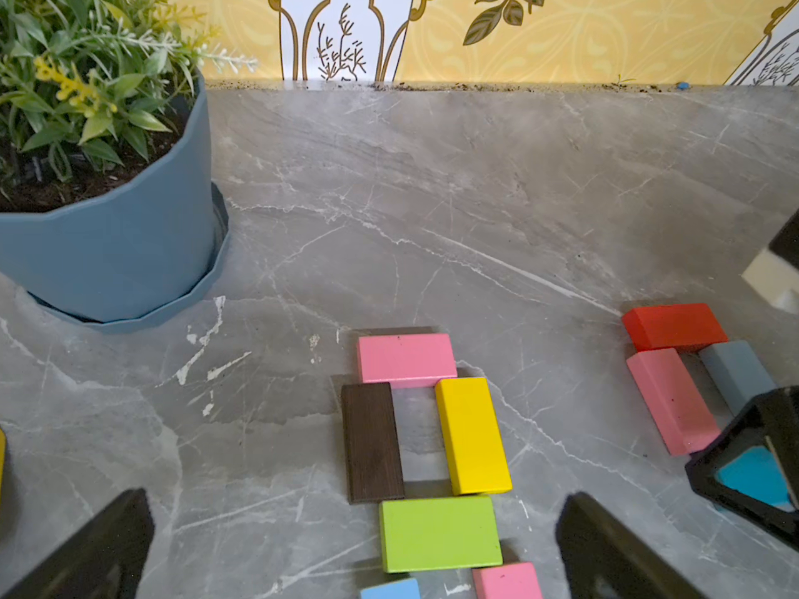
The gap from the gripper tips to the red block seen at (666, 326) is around 30.0 cm.
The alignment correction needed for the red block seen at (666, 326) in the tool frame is 22.4 cm right and 7.5 cm down.
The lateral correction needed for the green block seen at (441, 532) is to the right.
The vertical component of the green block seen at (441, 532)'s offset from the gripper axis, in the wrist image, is 12.0 cm down.
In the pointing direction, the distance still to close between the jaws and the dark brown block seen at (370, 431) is 11.3 cm.
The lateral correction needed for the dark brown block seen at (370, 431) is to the right.
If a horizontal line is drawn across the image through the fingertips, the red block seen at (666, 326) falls above it.
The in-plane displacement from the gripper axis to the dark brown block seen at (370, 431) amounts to 1.3 cm right and 9.3 cm down.
